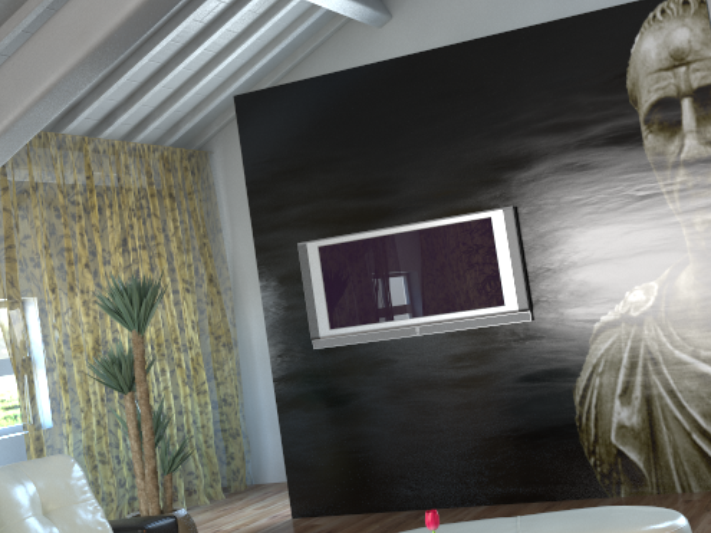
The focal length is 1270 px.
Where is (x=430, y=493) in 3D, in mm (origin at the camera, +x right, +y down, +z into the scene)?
(422, 1295, 7383)

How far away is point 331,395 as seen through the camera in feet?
25.0

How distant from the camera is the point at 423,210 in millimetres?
7362

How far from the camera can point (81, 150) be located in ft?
47.7

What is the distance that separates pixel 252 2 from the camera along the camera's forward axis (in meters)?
8.13

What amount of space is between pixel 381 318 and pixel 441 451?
0.83m

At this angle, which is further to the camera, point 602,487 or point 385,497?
point 385,497

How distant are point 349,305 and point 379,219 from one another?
1.76ft

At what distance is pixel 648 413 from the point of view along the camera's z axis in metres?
6.89

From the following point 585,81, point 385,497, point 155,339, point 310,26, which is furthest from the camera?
point 155,339

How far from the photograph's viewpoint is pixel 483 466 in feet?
23.8

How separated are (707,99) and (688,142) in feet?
0.79

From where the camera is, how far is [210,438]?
2036 cm

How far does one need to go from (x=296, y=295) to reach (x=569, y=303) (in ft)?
5.42

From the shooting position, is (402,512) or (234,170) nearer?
(402,512)

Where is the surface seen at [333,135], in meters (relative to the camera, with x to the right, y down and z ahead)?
(-0.13, -0.78, 7.57)

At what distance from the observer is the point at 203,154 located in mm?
15963

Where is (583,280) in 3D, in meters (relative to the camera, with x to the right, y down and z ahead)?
(1.23, 0.08, 7.01)

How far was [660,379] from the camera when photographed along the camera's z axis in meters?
6.86

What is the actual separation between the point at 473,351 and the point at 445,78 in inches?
61.4

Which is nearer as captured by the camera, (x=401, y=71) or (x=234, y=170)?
(x=401, y=71)

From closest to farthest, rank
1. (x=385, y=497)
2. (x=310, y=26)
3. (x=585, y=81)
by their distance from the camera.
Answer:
(x=585, y=81) < (x=385, y=497) < (x=310, y=26)

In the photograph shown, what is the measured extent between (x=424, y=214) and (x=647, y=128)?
1.33 meters
